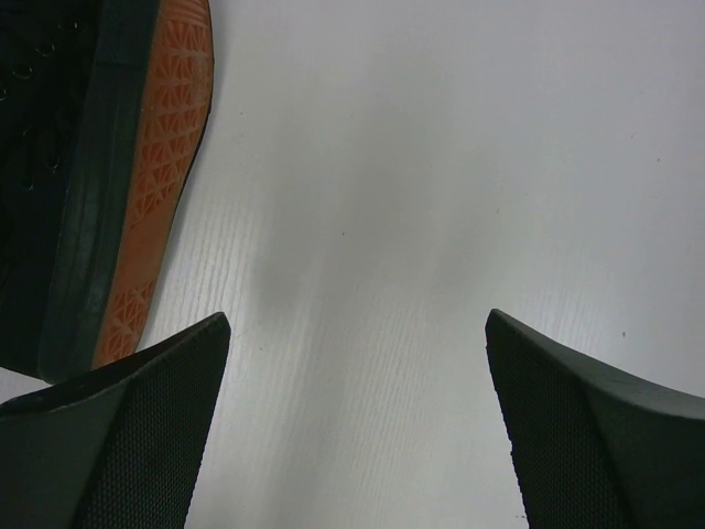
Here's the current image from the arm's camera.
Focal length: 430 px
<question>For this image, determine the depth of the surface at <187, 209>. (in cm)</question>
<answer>27.7cm</answer>
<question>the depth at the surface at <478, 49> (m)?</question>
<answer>0.304m</answer>
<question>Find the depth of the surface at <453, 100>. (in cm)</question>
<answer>30.2cm</answer>
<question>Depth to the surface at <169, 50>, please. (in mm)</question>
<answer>202mm</answer>
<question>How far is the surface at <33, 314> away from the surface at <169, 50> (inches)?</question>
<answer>5.9in</answer>
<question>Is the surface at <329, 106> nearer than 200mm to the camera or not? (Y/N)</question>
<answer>N</answer>
